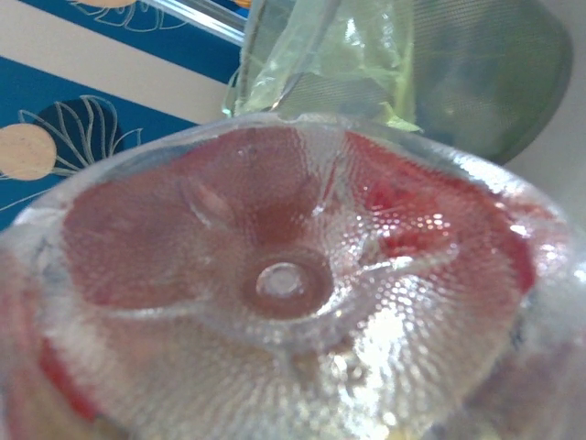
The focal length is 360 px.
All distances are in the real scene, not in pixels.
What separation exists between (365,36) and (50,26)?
68.6cm

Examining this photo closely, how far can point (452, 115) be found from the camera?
13.27 inches

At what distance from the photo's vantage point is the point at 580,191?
333 mm

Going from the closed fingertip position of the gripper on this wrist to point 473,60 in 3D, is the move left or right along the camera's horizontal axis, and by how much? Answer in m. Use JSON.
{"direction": "right", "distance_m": 0.157}

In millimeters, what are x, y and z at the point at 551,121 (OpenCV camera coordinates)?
(273, -103, 374)

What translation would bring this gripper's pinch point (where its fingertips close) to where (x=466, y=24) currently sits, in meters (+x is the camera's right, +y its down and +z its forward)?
(0.144, -0.195, 0.200)

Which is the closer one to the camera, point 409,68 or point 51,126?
point 409,68

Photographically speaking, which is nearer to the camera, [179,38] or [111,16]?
[111,16]

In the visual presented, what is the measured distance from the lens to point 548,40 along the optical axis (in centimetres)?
34.9

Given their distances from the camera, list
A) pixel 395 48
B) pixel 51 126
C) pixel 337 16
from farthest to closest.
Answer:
pixel 51 126 > pixel 395 48 > pixel 337 16

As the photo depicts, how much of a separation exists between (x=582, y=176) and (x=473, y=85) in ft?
0.45

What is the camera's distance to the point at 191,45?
0.78 m

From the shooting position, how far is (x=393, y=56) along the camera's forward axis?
275 mm

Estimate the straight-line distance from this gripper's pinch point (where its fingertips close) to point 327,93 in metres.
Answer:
0.24

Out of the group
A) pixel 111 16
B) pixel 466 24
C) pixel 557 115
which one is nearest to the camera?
pixel 466 24

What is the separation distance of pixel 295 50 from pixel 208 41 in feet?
2.08

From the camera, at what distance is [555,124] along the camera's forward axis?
369 millimetres

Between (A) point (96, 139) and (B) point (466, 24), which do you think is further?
(A) point (96, 139)

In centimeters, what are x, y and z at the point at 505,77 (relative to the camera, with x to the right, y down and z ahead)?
(19.9, -13.2, 33.1)

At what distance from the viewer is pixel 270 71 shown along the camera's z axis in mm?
267

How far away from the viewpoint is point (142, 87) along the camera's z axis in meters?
0.73

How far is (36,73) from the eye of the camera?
25.72 inches

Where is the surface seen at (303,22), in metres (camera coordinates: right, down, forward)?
(0.009, -0.136, 0.246)

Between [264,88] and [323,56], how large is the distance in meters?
0.05

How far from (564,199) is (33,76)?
0.83 m

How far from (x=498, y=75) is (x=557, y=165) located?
0.11 m
